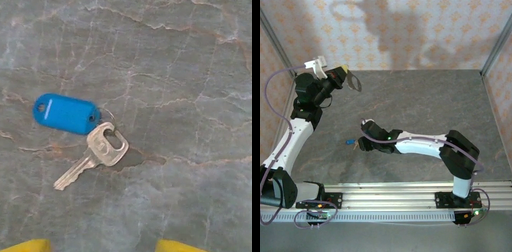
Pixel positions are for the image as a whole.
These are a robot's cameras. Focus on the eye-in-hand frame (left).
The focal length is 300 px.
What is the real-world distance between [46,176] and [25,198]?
0.80 inches

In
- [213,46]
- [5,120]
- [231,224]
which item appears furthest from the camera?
[5,120]

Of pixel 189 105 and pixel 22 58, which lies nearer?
pixel 189 105

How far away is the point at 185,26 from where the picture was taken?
0.611ft

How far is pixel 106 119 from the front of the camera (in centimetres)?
18.5

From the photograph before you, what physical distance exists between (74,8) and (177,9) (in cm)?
7.1

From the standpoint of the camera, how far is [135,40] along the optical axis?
193 millimetres

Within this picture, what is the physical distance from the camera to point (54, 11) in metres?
0.21

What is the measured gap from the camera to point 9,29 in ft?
0.73

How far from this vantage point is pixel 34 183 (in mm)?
187

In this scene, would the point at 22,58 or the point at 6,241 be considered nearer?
the point at 6,241

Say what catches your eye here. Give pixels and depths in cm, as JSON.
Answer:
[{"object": "key", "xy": [98, 152], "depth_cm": 17.8}]

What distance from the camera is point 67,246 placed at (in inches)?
6.79

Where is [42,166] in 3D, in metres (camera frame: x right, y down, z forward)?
(-0.054, 0.026, 0.189)

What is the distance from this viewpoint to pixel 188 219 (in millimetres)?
160

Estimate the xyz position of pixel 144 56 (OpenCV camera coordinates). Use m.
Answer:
(0.011, -0.043, 0.188)

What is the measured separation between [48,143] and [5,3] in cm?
12.0

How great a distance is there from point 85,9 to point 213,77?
100 millimetres
